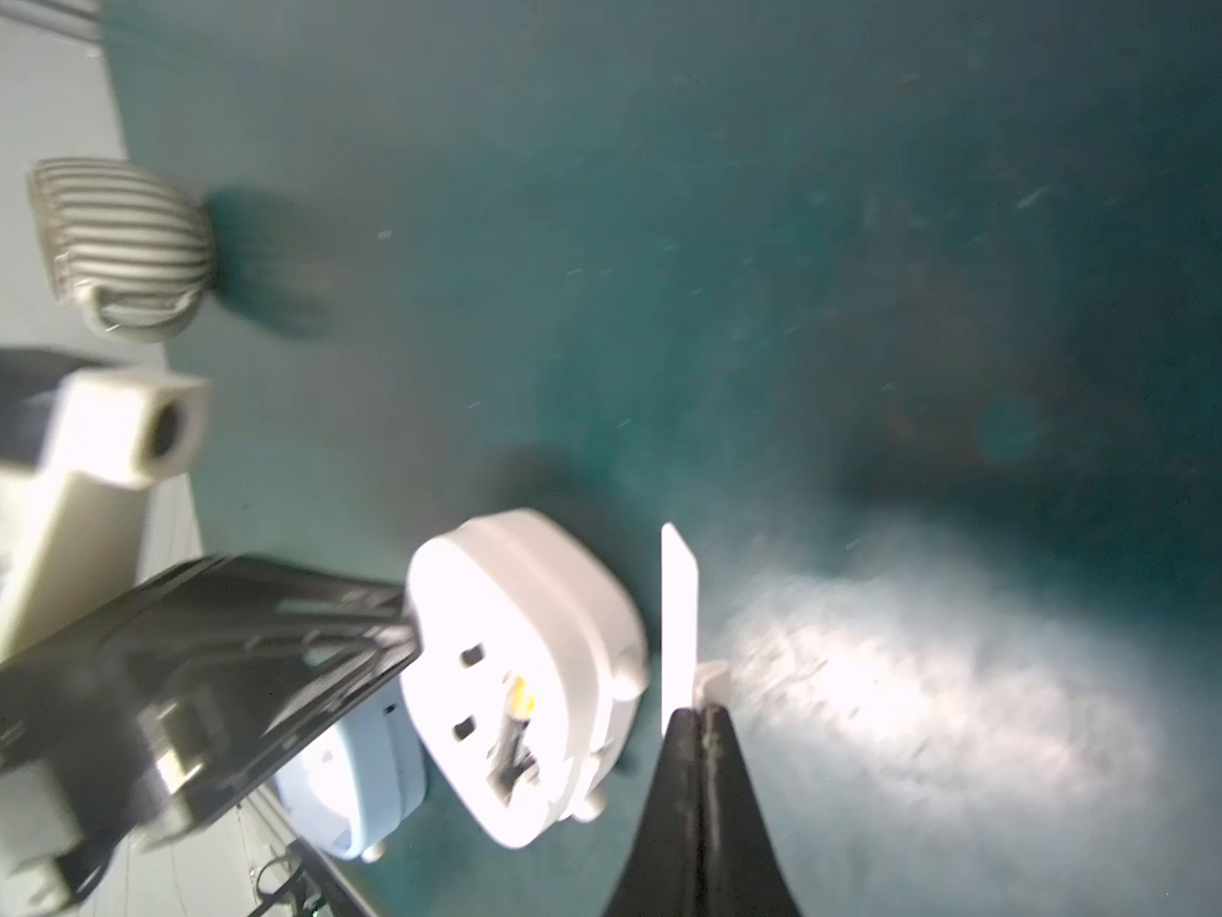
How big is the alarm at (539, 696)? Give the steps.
True size ≈ 10.9 cm
Edge pixels: (458, 527), (596, 814)
Size in pixels = √((596 − 458)² + (814 − 527)²) = 318 px
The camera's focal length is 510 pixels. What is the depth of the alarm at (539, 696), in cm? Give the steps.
Distance = focal length × true size / size in pixels = 510 × 10.9 / 318 = 17.5 cm
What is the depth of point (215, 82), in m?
0.355
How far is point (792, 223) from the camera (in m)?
0.135
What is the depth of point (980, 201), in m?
0.111
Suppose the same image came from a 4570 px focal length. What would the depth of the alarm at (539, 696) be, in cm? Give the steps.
Distance = focal length × true size / size in pixels = 4570 × 10.9 / 318 = 156.6 cm
